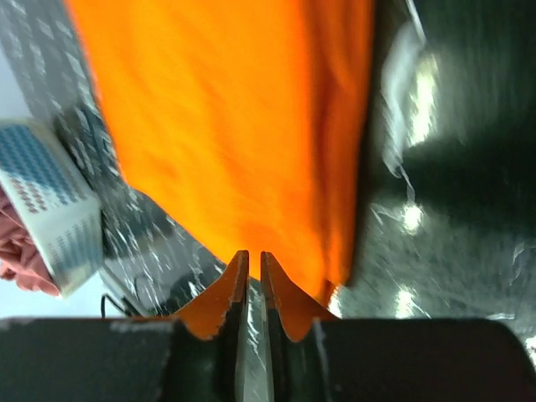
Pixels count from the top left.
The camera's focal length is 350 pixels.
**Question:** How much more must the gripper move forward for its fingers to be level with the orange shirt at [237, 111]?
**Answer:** 53 millimetres.

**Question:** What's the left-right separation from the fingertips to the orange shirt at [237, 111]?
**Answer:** 7 millimetres to the left.

